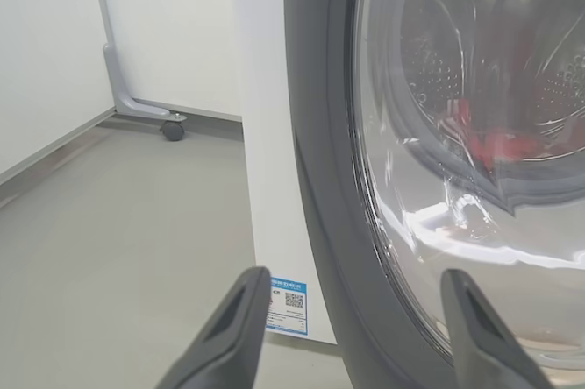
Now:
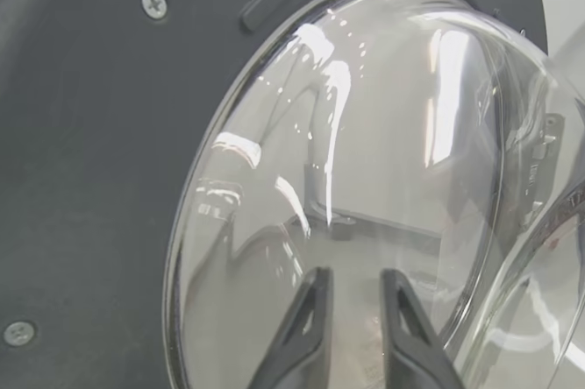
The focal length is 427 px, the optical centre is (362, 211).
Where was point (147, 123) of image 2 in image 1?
out of view
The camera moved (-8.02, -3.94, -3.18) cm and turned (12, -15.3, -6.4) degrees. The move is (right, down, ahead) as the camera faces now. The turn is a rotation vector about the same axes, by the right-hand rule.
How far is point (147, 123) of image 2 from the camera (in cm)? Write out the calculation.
Same point in image 1: out of view, so can't triangulate
Depth by eye ≈ 11.3 cm
